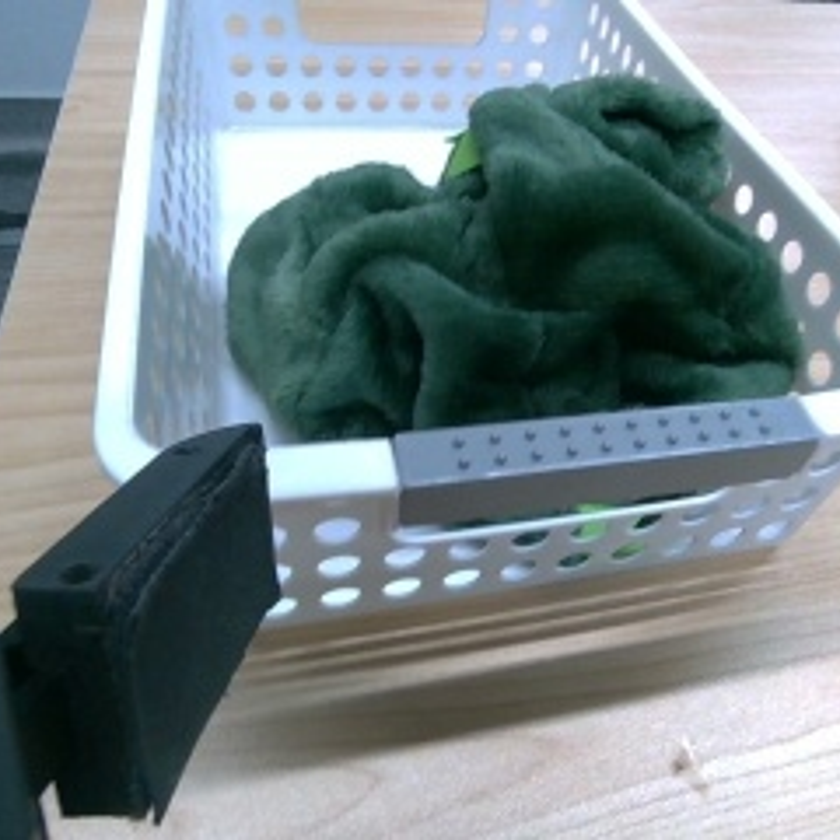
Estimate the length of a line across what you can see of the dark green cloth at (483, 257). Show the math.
Actual span ≈ 14.9 cm
Edges: (231, 283), (743, 231)
Span in pixels = √((743 - 231)² + (283 - 231)²) = 515 px
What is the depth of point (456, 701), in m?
0.178
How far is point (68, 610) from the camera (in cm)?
6.1
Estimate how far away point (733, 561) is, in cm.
21.3
